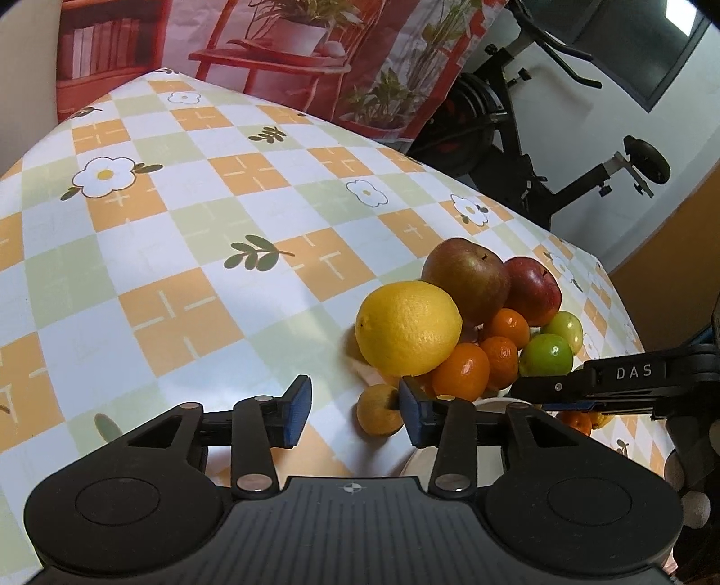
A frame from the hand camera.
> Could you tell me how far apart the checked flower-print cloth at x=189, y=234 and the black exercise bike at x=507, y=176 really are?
126.5 cm
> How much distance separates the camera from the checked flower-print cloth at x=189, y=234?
20.2 cm
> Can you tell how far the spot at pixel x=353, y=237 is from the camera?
26.7 cm
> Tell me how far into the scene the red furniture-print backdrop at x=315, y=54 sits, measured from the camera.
66.5 cm
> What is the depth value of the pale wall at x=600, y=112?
95.5 cm
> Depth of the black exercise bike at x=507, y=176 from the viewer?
115.0 cm
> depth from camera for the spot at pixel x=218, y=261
20.0 cm
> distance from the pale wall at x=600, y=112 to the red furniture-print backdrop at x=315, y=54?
118.3 cm
